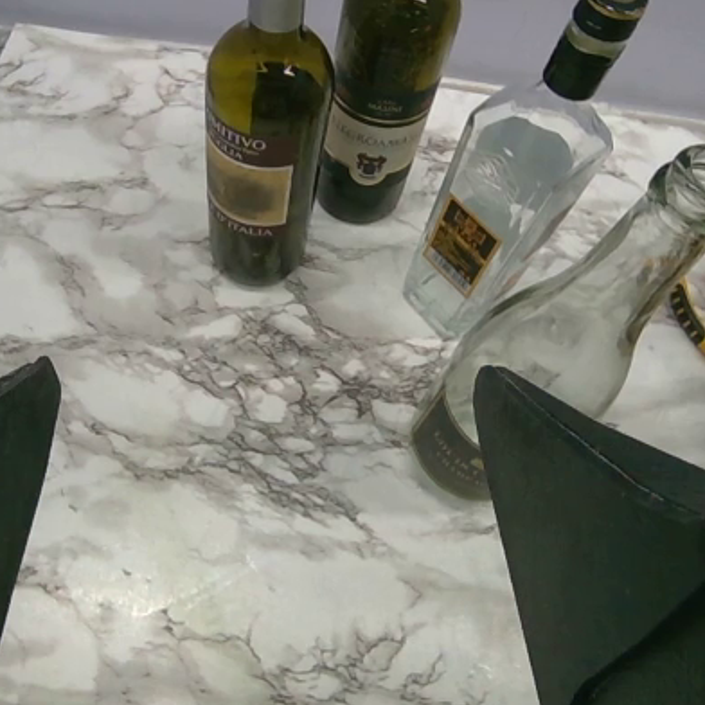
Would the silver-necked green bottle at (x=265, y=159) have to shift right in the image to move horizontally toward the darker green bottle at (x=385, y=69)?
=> yes
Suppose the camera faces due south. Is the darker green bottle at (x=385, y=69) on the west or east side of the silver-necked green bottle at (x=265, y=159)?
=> west
